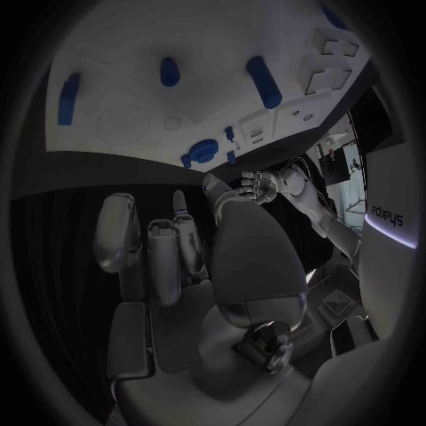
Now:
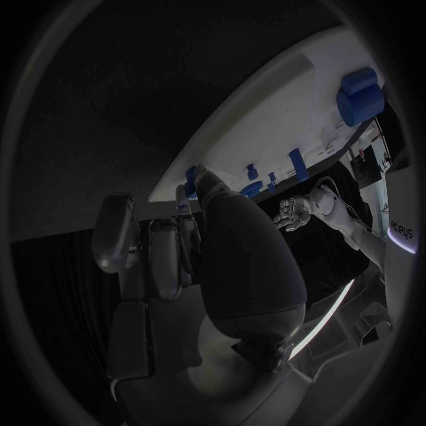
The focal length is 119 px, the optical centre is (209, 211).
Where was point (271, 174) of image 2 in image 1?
[228, 127]
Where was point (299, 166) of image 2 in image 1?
[263, 80]
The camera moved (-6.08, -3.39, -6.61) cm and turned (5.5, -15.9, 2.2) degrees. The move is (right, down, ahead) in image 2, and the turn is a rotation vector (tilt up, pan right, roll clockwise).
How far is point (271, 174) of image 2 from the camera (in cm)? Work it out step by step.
Match in image 1: (228, 127)
Lens distortion: too large to triangulate
Depth ≈ 25.0 cm
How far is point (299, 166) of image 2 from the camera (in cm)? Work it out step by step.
Match in image 1: (263, 80)
Lens distortion: too large to triangulate
Depth ≈ 13.0 cm
